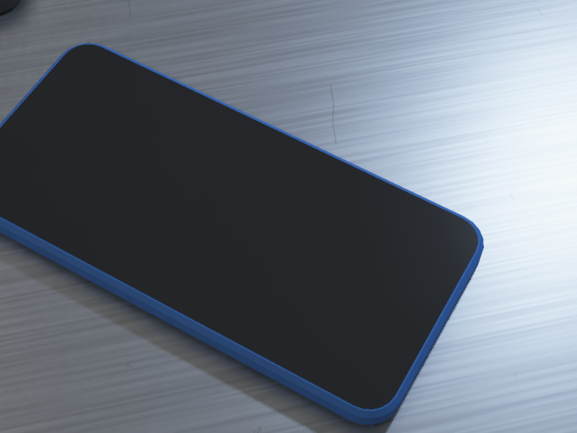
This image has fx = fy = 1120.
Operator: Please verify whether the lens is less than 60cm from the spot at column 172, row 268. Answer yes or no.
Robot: yes
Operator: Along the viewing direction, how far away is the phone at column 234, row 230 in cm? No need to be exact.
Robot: 34cm
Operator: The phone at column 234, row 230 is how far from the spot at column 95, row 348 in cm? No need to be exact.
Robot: 5cm
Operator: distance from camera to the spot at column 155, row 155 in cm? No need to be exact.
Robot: 35cm
